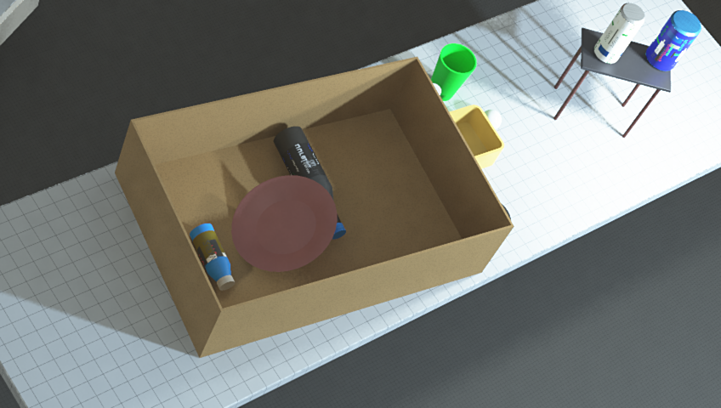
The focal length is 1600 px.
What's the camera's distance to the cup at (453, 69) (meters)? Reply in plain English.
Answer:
Close to 3.27 m.
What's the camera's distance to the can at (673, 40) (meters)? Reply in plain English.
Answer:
Close to 3.16 m.
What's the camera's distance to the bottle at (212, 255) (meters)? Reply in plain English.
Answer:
Close to 2.85 m.
